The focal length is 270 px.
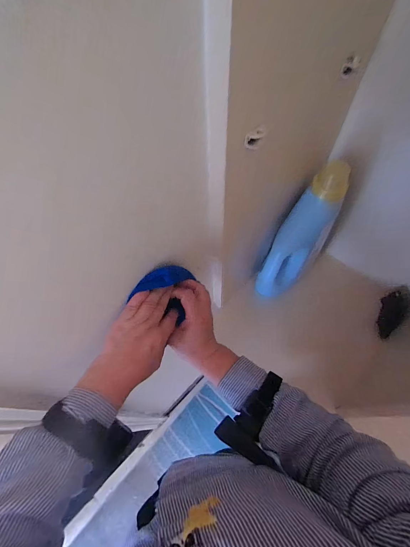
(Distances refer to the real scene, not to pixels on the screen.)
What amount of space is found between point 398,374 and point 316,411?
294 mm

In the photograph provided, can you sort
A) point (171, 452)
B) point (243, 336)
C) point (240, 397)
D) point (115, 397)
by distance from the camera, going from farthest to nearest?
point (171, 452), point (243, 336), point (240, 397), point (115, 397)

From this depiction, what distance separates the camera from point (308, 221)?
1.736 feet

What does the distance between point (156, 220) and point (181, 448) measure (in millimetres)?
1102

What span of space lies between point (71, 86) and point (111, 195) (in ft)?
0.385

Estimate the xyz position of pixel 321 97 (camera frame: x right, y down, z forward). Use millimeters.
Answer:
(231, -348, 541)

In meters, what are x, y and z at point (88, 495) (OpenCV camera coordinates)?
(-0.450, 0.861, 1.061)

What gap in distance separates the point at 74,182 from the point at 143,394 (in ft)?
3.281

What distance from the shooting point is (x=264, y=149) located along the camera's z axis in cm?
65.4

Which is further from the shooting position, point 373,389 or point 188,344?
point 373,389

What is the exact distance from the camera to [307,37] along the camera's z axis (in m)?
0.537

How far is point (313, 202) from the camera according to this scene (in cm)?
50.1

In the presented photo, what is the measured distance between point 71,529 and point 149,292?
47.25 inches

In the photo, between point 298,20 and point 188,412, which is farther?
point 188,412

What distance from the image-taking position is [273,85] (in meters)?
0.604

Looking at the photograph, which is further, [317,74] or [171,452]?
[171,452]

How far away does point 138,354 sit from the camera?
34.3 centimetres

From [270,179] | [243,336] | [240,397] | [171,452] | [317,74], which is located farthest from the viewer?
[171,452]

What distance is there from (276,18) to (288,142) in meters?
0.237

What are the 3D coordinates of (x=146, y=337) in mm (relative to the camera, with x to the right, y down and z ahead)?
(-75, 81, 350)

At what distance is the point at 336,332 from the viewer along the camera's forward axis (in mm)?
696

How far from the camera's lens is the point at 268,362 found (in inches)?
28.19

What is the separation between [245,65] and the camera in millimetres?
614
